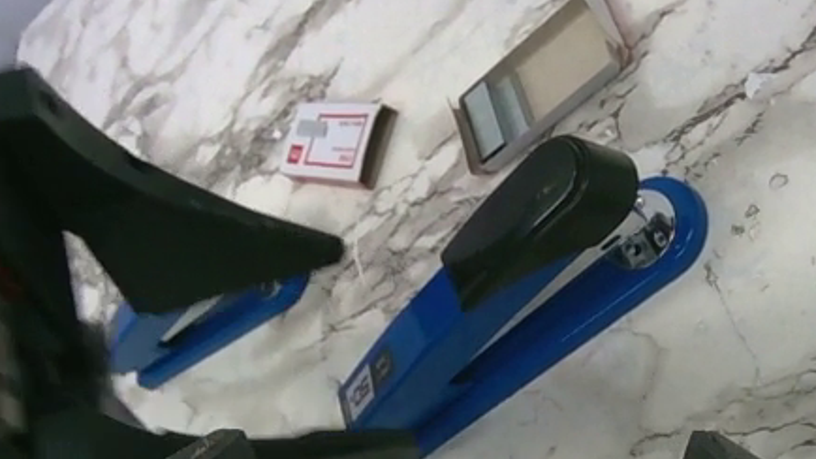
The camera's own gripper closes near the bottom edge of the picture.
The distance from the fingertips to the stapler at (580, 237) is 0.111 metres.
